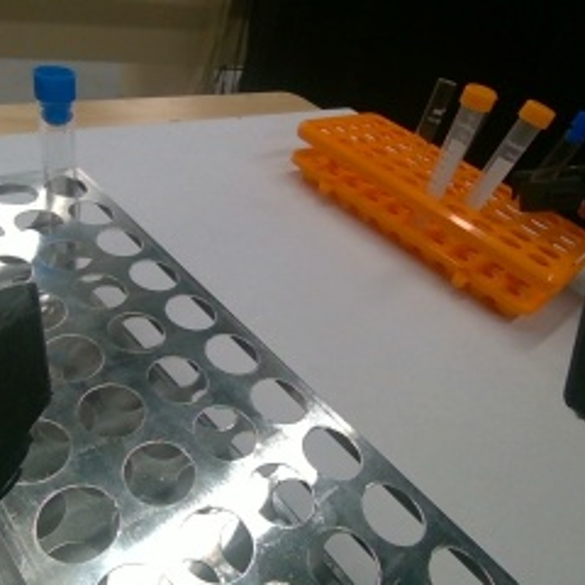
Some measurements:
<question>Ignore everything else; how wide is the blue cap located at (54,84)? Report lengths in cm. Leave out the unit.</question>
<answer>1.4</answer>
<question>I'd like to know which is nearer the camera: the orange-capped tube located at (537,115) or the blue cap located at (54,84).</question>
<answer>blue cap</answer>
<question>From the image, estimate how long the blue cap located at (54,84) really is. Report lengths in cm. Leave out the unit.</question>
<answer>2.1</answer>
